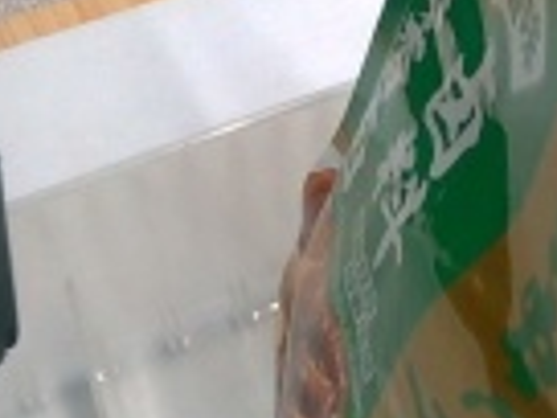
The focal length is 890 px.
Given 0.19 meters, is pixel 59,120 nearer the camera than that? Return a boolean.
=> False
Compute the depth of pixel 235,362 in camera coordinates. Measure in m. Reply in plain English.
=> Seen from the camera, pixel 235,362 lies at a depth of 0.315 meters.
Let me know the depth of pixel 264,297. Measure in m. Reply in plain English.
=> The estimated depth of pixel 264,297 from the camera is 0.319 meters.
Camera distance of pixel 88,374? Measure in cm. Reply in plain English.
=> In this image, the depth of pixel 88,374 is roughly 31.4 centimeters.
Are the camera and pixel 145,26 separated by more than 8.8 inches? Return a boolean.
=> True
